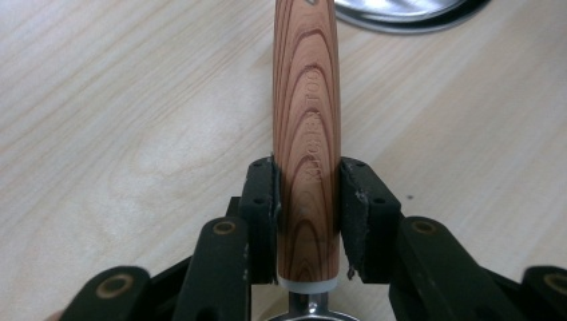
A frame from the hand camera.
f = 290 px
Q: Less than 52 millimetres between the lens and the wooden handle near (305, 121)?
A: no
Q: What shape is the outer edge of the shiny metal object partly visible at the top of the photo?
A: Its visible edge is curved and rounded.
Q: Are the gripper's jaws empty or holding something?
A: Holding something
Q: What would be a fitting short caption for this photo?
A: Gripper holding a wood-grain handle
